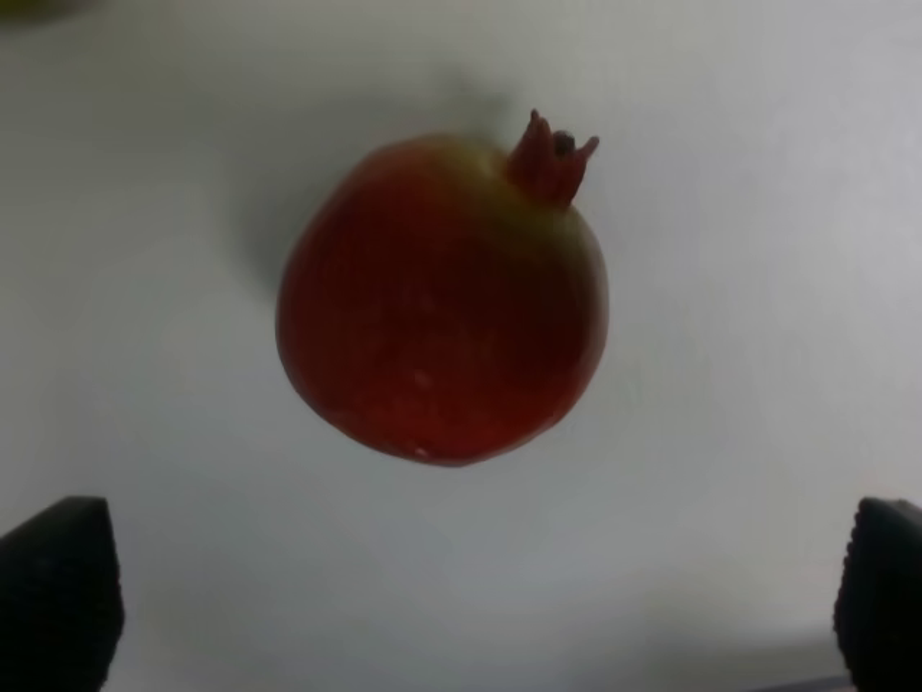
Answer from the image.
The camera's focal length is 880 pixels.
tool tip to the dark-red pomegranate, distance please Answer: 6.1 cm away.
